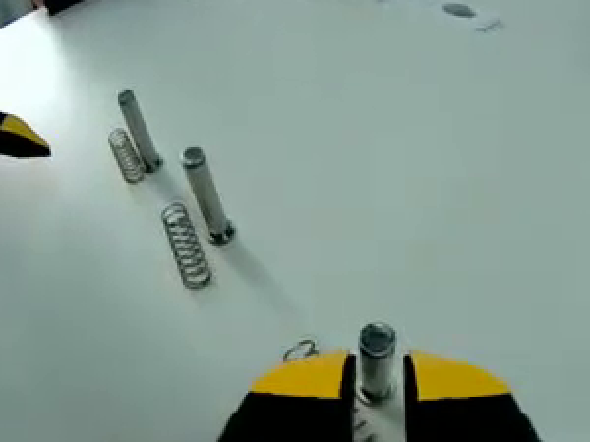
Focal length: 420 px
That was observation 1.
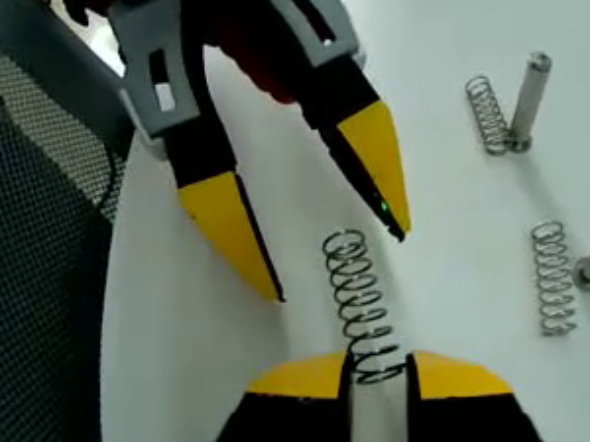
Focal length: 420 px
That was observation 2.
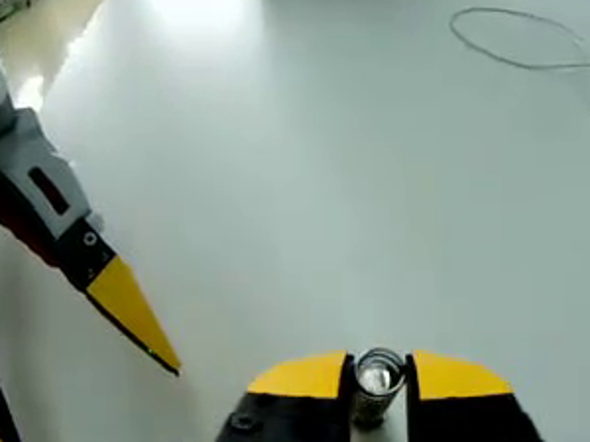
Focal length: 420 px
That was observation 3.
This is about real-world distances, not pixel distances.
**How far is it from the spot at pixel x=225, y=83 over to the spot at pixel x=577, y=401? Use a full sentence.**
The distance of the spot at pixel x=225, y=83 from the spot at pixel x=577, y=401 is about 33.6 cm.

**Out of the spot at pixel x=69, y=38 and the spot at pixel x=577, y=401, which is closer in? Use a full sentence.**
In the depth comparison of the spot at pixel x=69, y=38 and the spot at pixel x=577, y=401, the closer one is the spot at pixel x=577, y=401.

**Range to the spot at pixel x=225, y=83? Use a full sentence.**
The distance from the camera to the spot at pixel x=225, y=83 is 33.5 cm.

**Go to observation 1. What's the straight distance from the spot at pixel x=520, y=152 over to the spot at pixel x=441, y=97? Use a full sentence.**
The 3D distance between the spot at pixel x=520, y=152 and the spot at pixel x=441, y=97 comes to 8.0 cm.

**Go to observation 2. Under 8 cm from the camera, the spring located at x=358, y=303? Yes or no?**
no

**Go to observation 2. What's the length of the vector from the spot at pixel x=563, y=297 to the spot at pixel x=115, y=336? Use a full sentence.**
The spot at pixel x=115, y=336 lies at a distance from the spot at pixel x=563, y=297 of about 20.7 cm.

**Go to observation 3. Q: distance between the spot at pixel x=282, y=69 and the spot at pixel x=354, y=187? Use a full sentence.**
In the real scene, the spot at pixel x=282, y=69 and the spot at pixel x=354, y=187 are separated by 15.3 cm, point to point.

